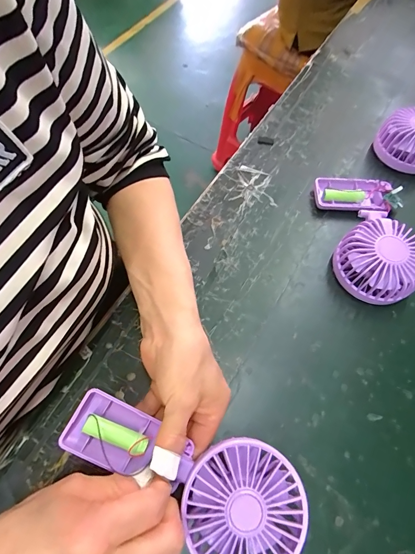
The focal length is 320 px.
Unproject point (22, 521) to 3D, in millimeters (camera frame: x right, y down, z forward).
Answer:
(-103, 136, 173)

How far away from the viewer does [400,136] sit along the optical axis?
1.339 feet

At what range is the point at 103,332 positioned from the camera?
0.316 m

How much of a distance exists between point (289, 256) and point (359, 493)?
23.0 centimetres

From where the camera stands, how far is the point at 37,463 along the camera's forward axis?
0.262 meters

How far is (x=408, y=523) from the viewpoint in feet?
0.803

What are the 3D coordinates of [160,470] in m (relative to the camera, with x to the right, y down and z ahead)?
(-0.032, 0.132, 0.213)

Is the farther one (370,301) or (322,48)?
(322,48)

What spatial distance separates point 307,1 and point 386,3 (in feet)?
0.742

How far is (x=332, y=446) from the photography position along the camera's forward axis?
271mm

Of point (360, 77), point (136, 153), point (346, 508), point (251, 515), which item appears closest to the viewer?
point (251, 515)

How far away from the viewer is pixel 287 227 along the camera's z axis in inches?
14.97

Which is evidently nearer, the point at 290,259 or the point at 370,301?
the point at 370,301

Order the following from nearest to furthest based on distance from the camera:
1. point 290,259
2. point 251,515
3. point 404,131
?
1. point 251,515
2. point 290,259
3. point 404,131

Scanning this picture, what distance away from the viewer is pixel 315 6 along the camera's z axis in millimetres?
799

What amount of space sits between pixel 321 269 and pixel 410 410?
6.27 inches

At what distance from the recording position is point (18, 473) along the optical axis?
256mm

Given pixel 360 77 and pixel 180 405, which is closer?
pixel 180 405

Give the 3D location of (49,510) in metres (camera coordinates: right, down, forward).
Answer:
(-0.089, 0.132, 0.175)

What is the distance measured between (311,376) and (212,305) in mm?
119

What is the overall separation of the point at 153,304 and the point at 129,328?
0.077m

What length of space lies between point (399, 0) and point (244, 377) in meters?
0.827

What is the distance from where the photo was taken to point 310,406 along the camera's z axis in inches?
11.20
